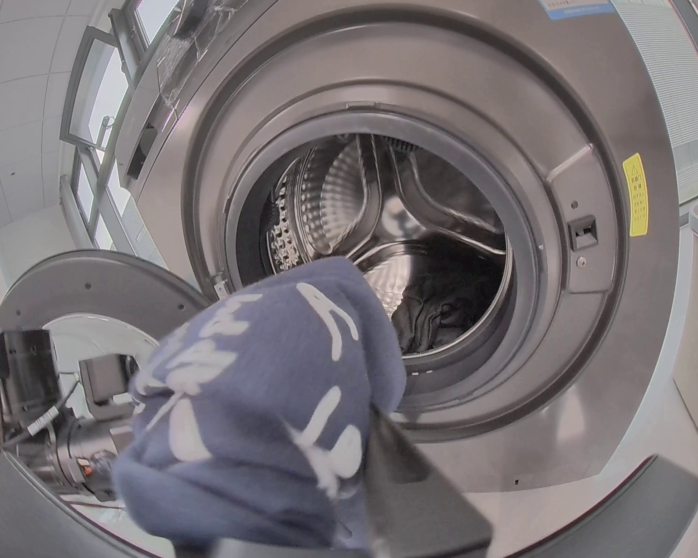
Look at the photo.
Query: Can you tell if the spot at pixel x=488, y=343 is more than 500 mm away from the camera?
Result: No
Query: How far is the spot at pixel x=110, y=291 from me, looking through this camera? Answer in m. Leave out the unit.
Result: 0.206
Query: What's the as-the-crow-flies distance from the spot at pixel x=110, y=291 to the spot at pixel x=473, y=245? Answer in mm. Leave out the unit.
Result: 585
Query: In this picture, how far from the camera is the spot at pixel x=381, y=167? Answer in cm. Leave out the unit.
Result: 41.8
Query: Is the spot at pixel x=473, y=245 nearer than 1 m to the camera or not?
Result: Yes
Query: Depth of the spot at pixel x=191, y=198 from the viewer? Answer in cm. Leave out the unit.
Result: 23.9
